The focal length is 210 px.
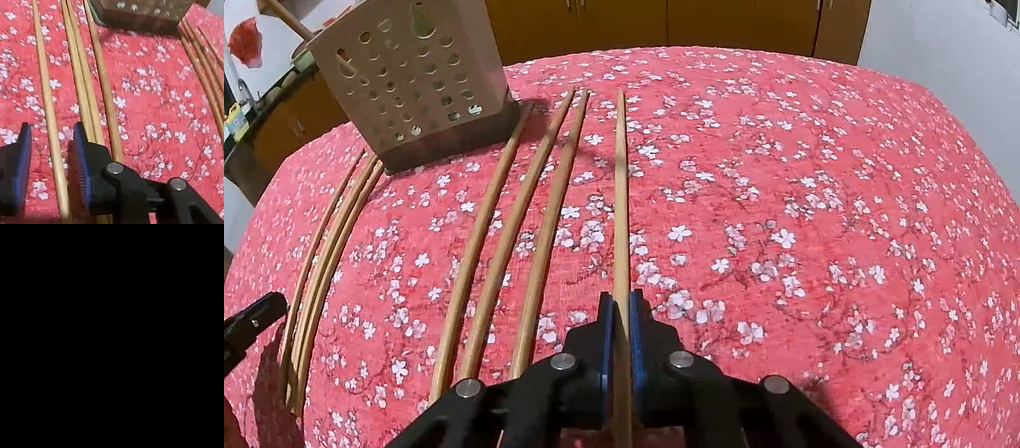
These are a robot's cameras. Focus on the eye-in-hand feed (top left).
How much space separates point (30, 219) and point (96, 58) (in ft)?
0.472

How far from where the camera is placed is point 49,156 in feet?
0.428

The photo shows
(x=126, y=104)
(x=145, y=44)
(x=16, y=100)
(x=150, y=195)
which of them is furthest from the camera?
(x=145, y=44)

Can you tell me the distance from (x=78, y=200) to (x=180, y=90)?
0.153 metres

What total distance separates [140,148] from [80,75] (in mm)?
76

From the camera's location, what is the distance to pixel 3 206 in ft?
0.202

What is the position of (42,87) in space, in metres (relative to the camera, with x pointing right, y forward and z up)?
(-0.052, 0.153, 0.018)

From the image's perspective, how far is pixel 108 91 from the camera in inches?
6.80

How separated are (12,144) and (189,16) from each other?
383 millimetres

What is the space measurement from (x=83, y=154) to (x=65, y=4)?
19.1 centimetres

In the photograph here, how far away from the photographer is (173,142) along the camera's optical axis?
0.592ft

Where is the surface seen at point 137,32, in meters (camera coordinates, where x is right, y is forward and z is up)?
(0.035, 0.247, 0.094)

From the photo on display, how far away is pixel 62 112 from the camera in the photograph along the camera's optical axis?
15.0 centimetres

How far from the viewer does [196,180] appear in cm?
17.0

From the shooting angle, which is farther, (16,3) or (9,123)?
(16,3)

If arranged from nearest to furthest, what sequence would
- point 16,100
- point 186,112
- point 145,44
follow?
point 16,100, point 186,112, point 145,44

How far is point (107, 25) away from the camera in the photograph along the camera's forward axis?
0.226 m

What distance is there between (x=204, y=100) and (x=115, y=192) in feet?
0.625

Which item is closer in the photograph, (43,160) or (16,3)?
(43,160)

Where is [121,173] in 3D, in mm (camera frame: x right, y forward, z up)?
(5, 85, -25)

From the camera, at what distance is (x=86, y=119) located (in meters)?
0.151

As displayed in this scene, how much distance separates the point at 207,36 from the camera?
1.111ft

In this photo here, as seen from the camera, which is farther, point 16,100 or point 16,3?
point 16,3
